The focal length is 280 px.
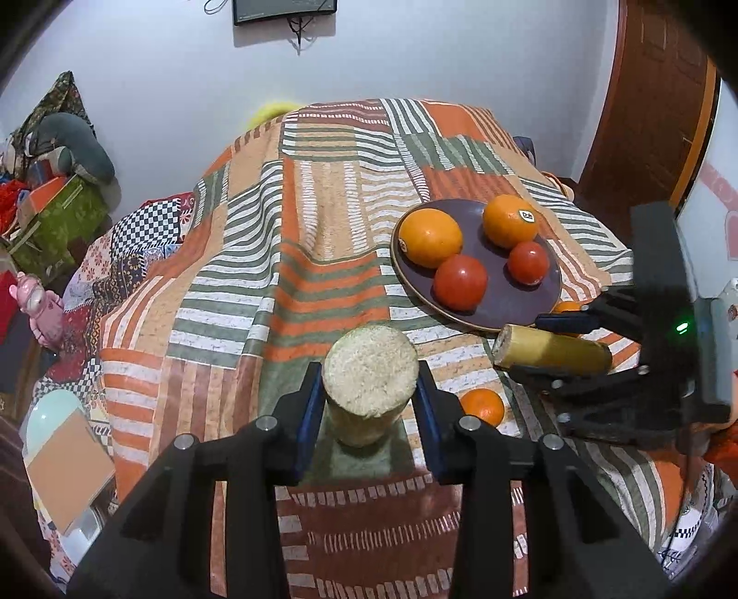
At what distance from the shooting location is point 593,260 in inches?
11.91

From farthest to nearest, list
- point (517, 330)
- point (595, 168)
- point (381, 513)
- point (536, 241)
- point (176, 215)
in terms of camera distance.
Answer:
point (595, 168)
point (176, 215)
point (536, 241)
point (517, 330)
point (381, 513)

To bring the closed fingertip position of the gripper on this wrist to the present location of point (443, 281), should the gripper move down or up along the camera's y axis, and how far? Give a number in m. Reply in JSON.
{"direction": "up", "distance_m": 0.049}

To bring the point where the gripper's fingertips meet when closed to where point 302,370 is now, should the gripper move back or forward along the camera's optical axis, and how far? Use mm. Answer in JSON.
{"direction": "forward", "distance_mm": 81}

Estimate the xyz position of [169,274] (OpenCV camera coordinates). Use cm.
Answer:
(-22.9, -2.6, 26.5)

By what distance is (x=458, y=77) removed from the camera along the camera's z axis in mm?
1037

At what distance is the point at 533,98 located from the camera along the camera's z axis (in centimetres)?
116.5

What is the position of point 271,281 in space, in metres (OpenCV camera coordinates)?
(-0.083, -0.014, 0.229)

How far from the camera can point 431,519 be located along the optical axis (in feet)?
0.440

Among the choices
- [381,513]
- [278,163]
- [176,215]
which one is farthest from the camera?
[176,215]

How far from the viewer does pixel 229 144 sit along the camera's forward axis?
1.018 meters

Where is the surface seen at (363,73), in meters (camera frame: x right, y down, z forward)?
(-0.027, -0.977, 0.954)

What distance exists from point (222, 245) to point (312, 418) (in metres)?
0.329

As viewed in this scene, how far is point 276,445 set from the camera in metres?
0.071

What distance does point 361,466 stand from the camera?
163 millimetres

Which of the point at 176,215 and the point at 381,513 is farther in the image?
the point at 176,215

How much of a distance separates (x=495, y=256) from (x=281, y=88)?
1154mm

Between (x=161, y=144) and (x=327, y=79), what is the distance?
794 mm

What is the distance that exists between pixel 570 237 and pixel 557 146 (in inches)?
72.77

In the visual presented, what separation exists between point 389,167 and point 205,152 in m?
1.070

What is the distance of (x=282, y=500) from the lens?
143mm

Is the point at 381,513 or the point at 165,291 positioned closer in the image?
the point at 381,513

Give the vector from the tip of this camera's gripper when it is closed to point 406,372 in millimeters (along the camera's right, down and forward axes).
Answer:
(13, -8, -32)

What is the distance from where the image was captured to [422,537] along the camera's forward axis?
0.409ft

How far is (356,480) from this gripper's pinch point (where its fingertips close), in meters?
0.087

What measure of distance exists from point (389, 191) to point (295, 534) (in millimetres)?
391

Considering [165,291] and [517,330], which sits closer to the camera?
[517,330]
